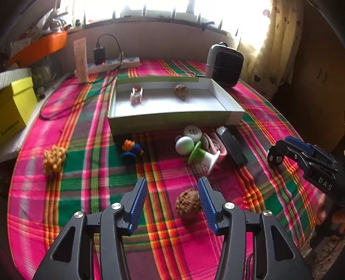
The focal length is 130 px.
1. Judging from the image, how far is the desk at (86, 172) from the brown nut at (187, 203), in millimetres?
133mm
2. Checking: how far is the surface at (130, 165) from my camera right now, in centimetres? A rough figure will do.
16cm
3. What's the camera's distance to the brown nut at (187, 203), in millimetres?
117mm
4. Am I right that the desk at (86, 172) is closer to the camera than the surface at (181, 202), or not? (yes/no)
No
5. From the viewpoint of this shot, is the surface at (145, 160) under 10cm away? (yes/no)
No
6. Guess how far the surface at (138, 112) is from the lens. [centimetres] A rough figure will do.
23cm
